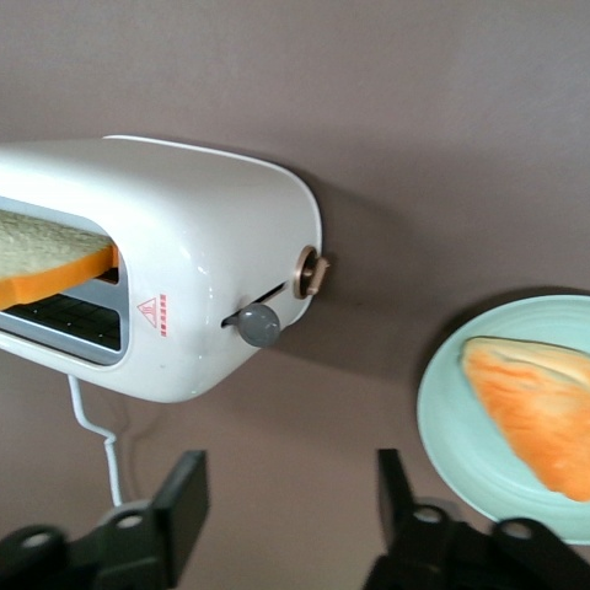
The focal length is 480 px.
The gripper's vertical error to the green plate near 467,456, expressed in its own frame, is 10.3 cm down.
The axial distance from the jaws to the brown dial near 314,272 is 18.8 cm.
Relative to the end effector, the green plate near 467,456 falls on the right.
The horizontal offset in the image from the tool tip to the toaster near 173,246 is 6.4 cm left.
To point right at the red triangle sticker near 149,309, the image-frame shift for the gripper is up.
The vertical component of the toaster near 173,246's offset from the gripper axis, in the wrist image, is 6.7 cm up.
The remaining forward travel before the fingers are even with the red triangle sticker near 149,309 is 9.5 cm.
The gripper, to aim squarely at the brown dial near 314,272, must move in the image up.
